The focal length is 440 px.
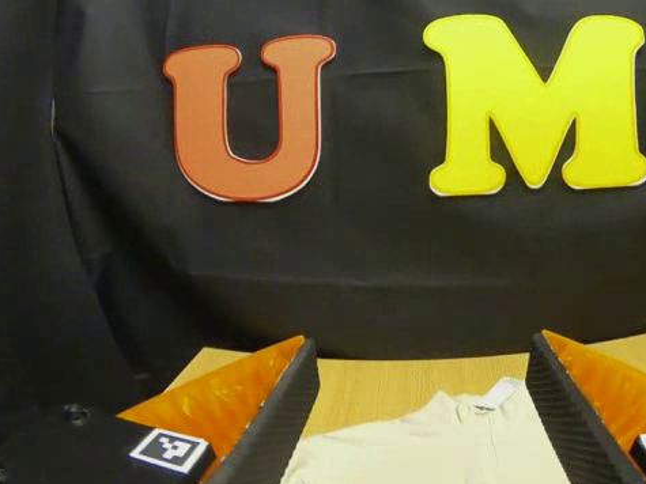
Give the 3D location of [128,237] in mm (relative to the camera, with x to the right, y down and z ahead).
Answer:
(-377, 6, 785)

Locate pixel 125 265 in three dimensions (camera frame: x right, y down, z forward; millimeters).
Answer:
(-403, 71, 825)

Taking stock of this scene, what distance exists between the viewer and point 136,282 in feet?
2.73

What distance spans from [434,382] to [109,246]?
0.66 metres

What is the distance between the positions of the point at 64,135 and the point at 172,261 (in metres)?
0.34

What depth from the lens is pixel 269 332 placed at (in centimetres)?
75.2

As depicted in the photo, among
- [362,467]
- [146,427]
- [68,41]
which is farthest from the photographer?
[68,41]

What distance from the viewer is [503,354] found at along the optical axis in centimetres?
67.5

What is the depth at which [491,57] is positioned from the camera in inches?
19.82

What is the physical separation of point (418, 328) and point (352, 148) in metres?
0.34

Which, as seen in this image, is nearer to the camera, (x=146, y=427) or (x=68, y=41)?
(x=146, y=427)

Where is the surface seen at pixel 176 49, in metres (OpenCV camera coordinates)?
(-0.274, -0.354, 0.659)

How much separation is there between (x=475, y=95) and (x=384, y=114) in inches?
5.18

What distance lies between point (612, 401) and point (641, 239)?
615 millimetres

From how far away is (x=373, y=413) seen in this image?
0.60 meters

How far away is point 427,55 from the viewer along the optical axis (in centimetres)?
53.1

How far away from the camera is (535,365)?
0.13 meters

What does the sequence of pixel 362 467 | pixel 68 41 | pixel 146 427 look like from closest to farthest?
pixel 146 427 → pixel 362 467 → pixel 68 41

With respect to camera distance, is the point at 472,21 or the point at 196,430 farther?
the point at 472,21

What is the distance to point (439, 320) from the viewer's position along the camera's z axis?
668 millimetres

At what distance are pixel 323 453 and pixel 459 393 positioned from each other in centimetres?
24.2

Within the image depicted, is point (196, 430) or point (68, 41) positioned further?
point (68, 41)

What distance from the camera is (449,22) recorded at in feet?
1.66
